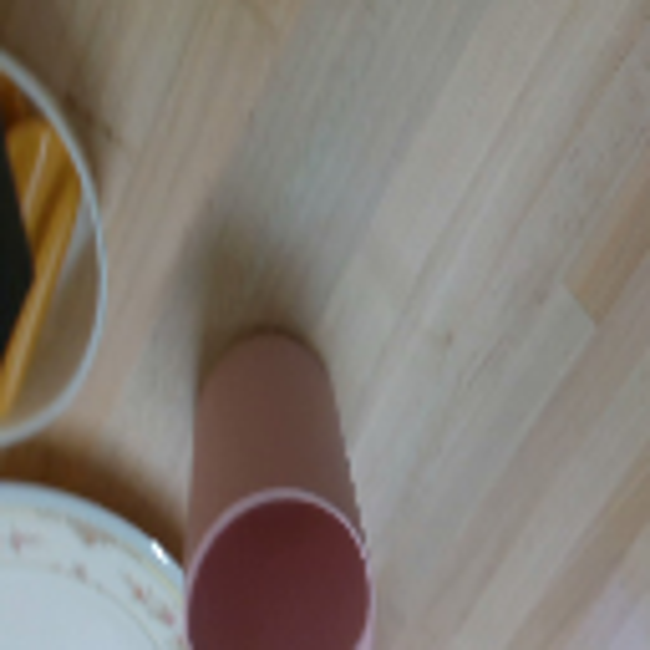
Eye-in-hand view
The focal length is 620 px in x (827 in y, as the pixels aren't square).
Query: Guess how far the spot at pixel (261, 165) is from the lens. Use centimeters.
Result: 27 centimeters
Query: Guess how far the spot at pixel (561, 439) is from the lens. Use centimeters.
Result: 32 centimeters
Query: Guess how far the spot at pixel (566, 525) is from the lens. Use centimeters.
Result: 34 centimeters
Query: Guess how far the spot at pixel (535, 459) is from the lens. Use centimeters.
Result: 33 centimeters
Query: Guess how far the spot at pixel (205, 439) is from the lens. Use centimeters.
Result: 25 centimeters
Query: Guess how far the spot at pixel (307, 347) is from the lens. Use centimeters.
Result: 29 centimeters
